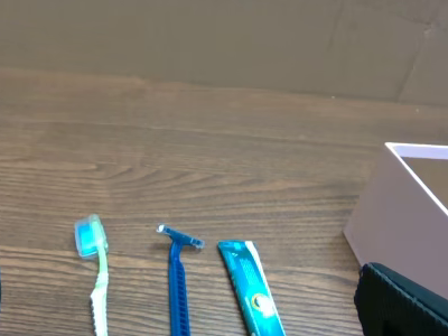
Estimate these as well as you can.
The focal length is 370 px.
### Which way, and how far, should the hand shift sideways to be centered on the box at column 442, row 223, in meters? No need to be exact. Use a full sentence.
Relative to the jaws, the side-to-side position of the box is 0.17 m right.

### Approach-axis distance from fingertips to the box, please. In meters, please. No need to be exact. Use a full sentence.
In the pointing direction, the distance still to close between the jaws and the box is 0.12 m.

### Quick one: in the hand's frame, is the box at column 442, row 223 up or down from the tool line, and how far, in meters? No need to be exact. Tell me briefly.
The gripper should go 0.08 m down.

